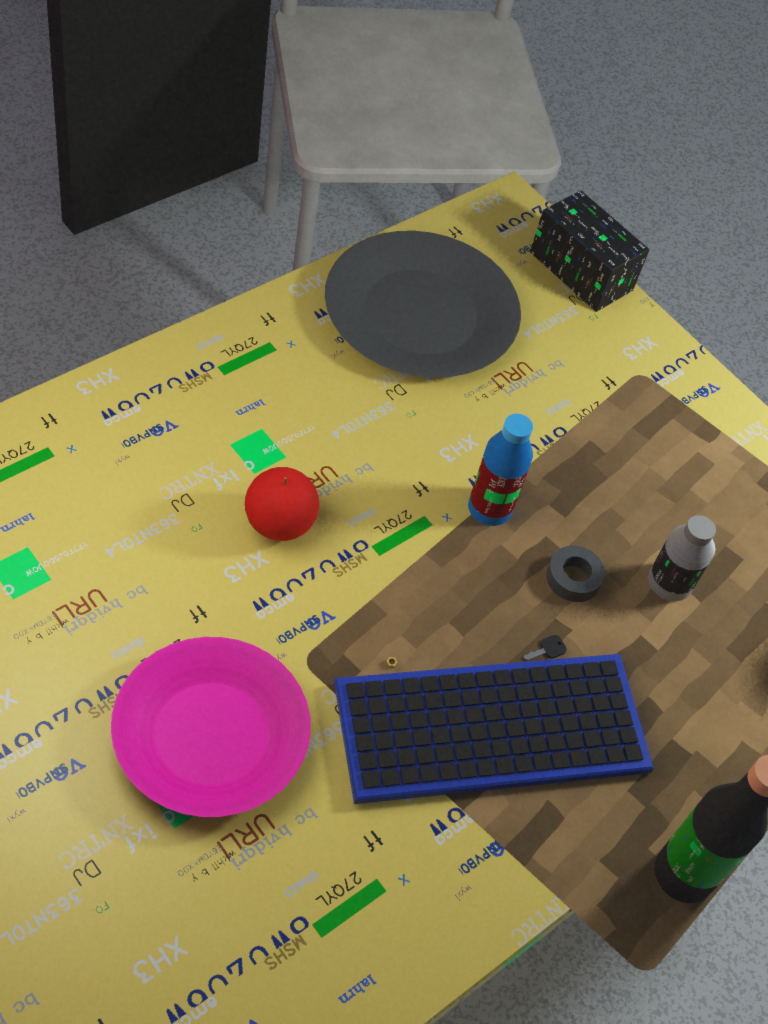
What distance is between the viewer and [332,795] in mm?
1327

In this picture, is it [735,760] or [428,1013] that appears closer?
[428,1013]

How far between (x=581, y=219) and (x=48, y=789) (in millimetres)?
941

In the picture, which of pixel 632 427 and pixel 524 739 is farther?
pixel 632 427

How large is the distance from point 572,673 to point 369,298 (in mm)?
550

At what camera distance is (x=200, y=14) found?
244.0 cm

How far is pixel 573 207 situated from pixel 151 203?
121.8cm

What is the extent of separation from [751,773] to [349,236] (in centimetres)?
181.0

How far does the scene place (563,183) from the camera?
2927mm

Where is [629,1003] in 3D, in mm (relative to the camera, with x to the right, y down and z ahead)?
(345, 690, 1953)

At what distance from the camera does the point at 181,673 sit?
4.486ft

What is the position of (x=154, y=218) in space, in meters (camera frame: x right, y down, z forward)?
(-0.446, -0.570, 2.703)

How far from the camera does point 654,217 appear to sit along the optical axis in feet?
9.530

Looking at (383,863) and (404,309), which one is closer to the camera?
(383,863)

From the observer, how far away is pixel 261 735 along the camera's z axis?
134.8 centimetres

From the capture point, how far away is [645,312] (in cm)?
175.6

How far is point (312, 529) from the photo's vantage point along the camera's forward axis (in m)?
1.498

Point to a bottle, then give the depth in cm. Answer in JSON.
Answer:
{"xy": [502, 472], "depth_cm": 145.5}
